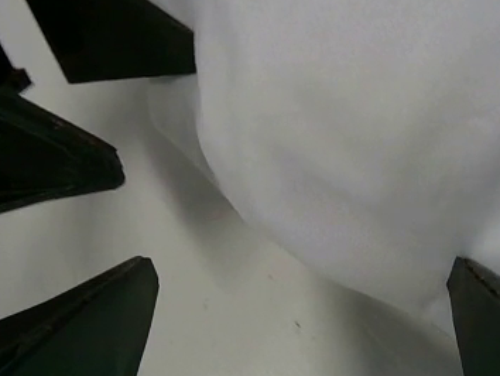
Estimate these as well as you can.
What's the forward offset of the white cloth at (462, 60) from the fingertips along the tool axis?
Answer: 2.3 cm.
sideways move needed to align with the white cloth?
Answer: Right 3.7 cm.
